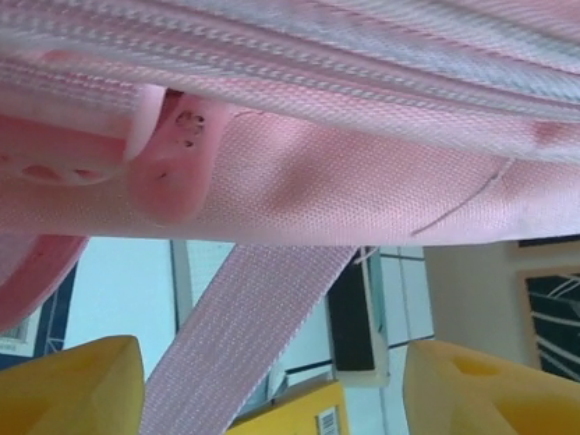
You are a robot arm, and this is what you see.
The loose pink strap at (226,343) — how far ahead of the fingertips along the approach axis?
3.9 centimetres.
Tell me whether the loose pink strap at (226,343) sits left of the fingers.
Yes.
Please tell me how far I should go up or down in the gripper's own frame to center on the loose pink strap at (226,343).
Down 3.3 centimetres.
